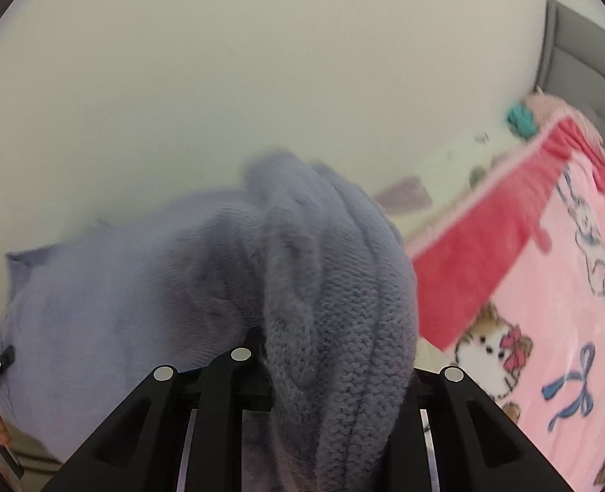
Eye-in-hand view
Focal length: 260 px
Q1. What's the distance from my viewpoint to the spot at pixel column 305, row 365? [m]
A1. 0.066

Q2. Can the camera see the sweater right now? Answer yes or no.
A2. yes

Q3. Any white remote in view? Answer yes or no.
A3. no

